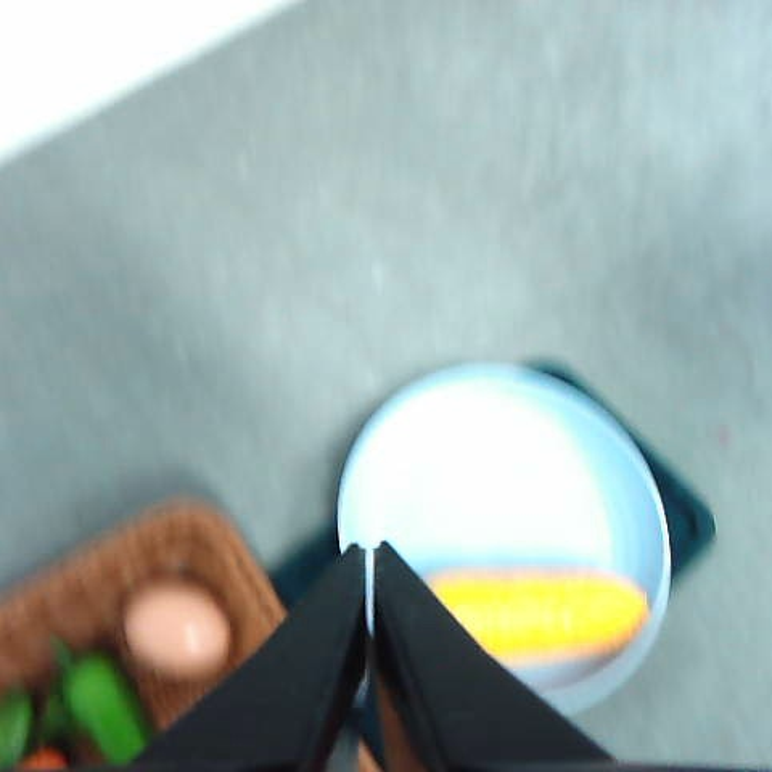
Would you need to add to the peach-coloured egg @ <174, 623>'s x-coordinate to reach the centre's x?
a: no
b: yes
b: yes
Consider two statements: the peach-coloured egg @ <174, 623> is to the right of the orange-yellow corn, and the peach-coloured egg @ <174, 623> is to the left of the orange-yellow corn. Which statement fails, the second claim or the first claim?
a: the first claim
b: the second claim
a: the first claim
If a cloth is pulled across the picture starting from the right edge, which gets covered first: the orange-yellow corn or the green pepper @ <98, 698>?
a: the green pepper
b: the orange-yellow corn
b: the orange-yellow corn
